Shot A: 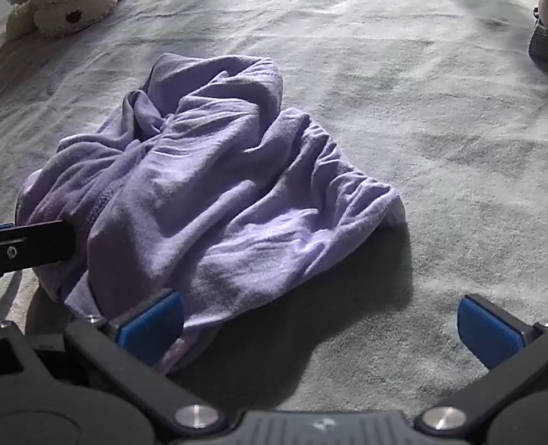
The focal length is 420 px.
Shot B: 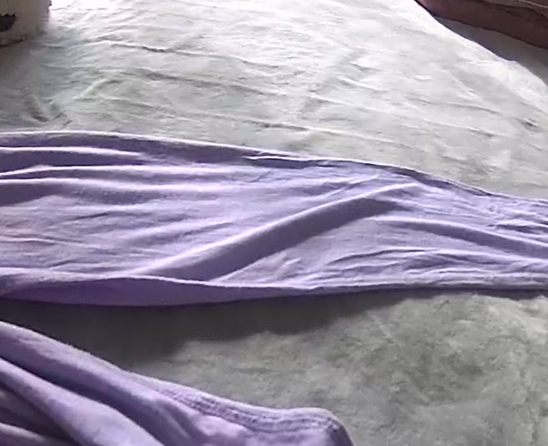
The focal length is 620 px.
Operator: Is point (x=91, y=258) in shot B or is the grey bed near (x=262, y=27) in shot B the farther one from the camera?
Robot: grey bed near (x=262, y=27) in shot B
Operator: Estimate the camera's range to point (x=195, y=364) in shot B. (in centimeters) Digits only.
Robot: 24.5
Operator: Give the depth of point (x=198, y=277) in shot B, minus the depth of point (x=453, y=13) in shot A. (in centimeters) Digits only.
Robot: -7.0
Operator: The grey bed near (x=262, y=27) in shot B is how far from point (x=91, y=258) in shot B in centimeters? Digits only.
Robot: 43.8
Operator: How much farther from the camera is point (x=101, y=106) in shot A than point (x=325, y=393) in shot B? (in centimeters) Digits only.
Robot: 9.1
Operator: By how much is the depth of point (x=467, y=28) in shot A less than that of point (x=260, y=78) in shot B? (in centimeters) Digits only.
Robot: 18.7
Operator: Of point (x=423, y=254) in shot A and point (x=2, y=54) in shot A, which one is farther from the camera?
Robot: point (x=2, y=54) in shot A
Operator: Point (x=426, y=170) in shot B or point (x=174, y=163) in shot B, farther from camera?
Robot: point (x=426, y=170) in shot B
